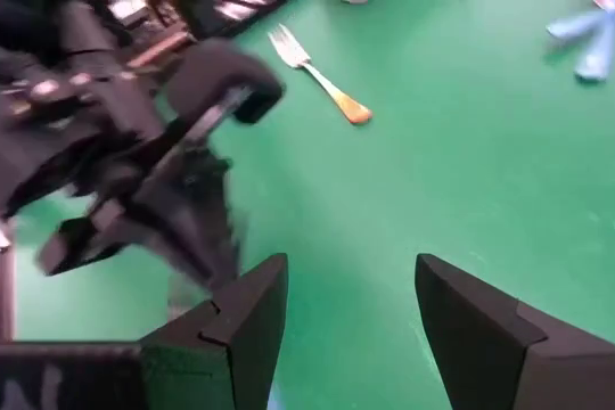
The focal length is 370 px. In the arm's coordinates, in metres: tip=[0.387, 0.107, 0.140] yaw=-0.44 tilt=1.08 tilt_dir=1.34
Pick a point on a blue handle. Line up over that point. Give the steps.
Blue handle: at (570, 27)
Where the gripper would land: (427, 384)
Gap right in the image ~ 0.171 m
Gap up in the image ~ 0.270 m
Image right, in the arm's axes = (cos(yaw), sin(yaw)) = (cos(-0.44), sin(-0.44)) = (0.905, -0.426)
Image up, in the arm's axes = (-sin(yaw), cos(yaw)) = (0.426, 0.905)
Move = gap right * image right + gap up * image up = 0.171 * (0.905, -0.426) + 0.270 * (0.426, 0.905) = (0.270, 0.172) m
New position = tip + move = (0.387, 0.107) + (0.270, 0.172) = (0.657, 0.279) m
Length of the move = sqrt(0.270**2 + 0.172**2) = 0.320 m
Lined up already (within 0.02 m)? 0.320 >= 0.02, so no
